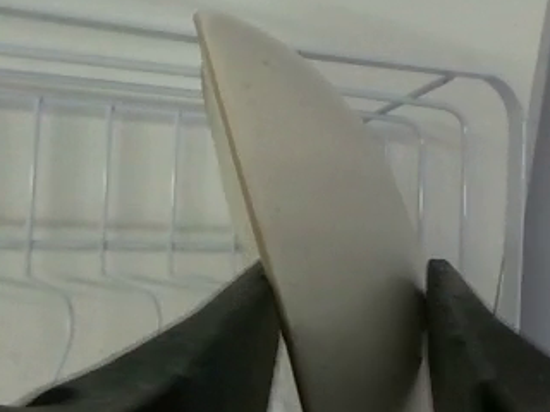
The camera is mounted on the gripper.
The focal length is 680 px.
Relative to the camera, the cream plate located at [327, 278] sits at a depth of 130 millimeters.
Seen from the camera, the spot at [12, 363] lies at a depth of 320 millimeters.
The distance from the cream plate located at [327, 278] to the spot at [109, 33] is 235 millimeters.
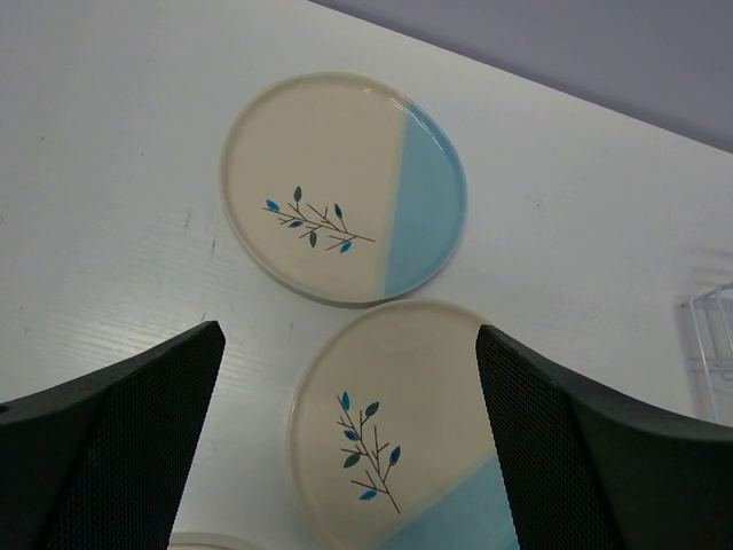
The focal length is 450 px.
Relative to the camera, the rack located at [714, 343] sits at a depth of 431 millimeters.
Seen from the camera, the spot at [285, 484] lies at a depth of 306 millimeters.
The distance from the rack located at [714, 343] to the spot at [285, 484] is 421 millimeters.
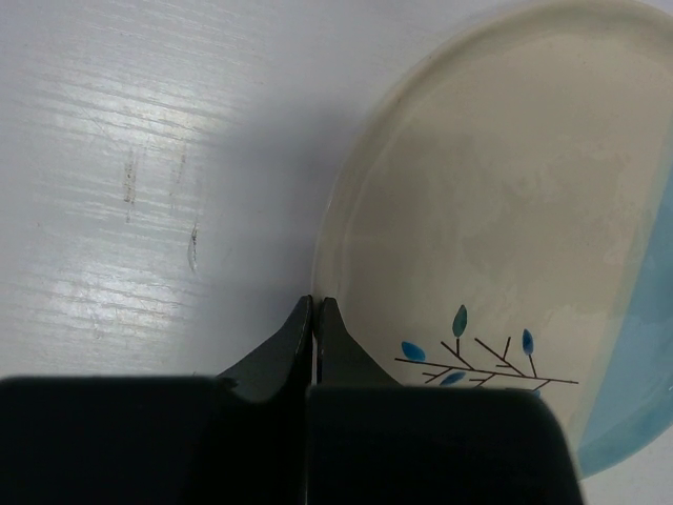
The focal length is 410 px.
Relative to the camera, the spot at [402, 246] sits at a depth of 159 millimeters.
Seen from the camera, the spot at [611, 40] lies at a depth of 153 millimeters.
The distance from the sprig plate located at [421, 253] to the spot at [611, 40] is 107 millimeters.
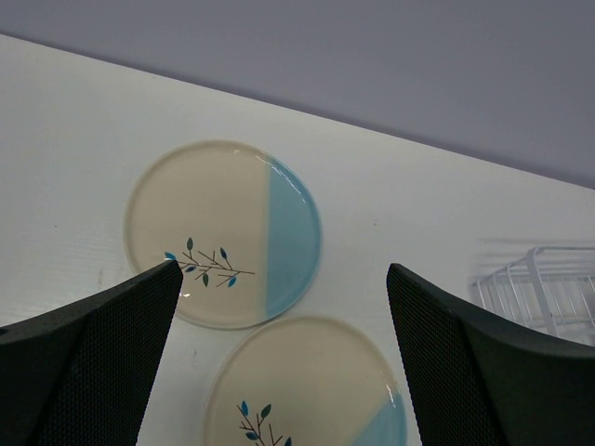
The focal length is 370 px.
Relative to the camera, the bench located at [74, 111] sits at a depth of 382 millimeters.
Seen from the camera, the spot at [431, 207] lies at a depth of 503 millimeters.
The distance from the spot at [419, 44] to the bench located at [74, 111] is 377 millimeters.
